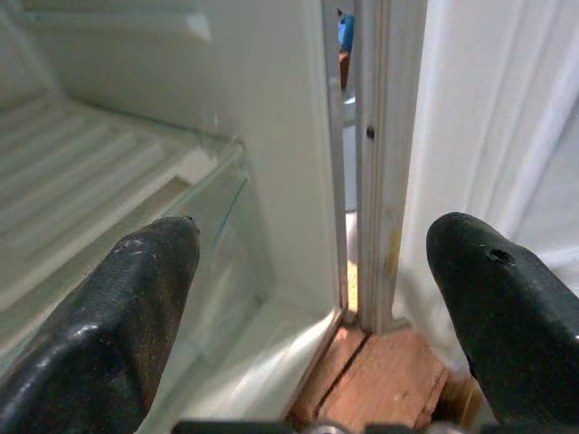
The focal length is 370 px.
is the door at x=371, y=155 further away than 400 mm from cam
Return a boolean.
False
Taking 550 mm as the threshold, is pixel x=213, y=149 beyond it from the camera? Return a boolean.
False
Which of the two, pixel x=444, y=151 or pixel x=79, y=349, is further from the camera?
pixel x=444, y=151
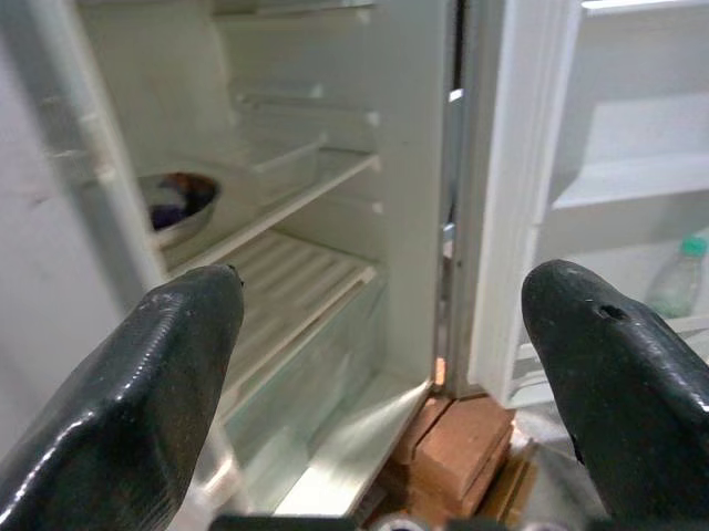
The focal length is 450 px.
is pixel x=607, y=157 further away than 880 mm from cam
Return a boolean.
False
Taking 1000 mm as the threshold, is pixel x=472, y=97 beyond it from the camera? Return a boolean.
False
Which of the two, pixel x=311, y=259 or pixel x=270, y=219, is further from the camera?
pixel x=311, y=259
